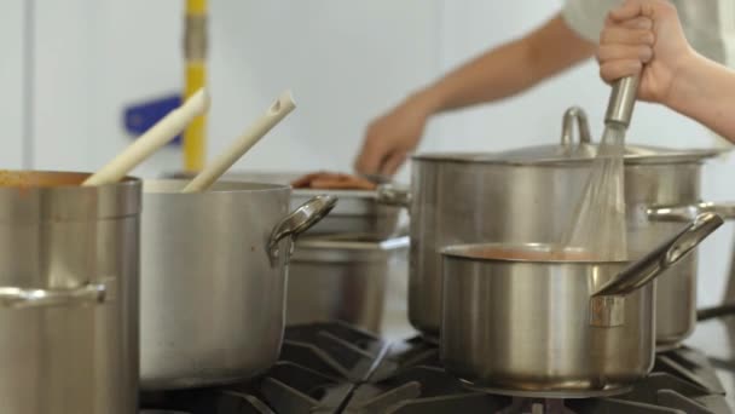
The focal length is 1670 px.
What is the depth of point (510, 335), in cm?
165.1
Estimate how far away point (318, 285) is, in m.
2.19
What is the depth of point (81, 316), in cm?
146.6
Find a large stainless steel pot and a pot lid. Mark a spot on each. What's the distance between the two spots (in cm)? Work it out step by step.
Large stainless steel pot: pixel (547, 210), depth: about 189.2 cm
Pot lid: pixel (576, 150), depth: about 194.5 cm
Gap across the image: about 7.9 cm
Depth gap = 194.5 - 189.2 = 5.3 cm
Distance = sqrt(gap across the image^2 + depth gap^2) = sqrt(7.9^2 + 5.3^2) = 9.5 cm
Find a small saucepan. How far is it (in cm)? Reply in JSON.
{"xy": [553, 315], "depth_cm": 163.6}
